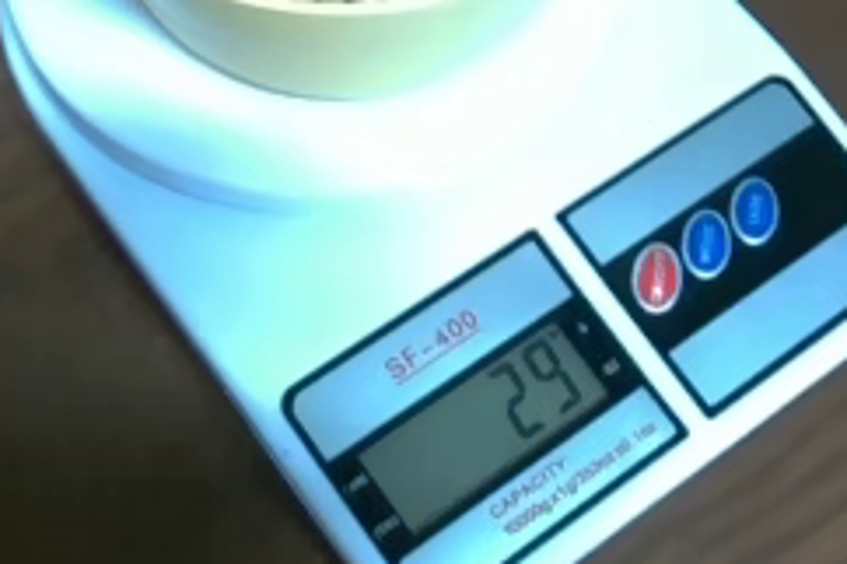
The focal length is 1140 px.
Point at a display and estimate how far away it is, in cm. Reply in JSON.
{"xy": [530, 394], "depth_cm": 23.9}
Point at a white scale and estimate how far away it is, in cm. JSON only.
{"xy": [512, 278], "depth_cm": 24.4}
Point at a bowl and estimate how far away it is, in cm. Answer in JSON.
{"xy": [302, 50], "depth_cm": 20.9}
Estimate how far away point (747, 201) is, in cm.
25.5
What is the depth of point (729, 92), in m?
0.26
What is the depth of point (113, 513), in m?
0.24
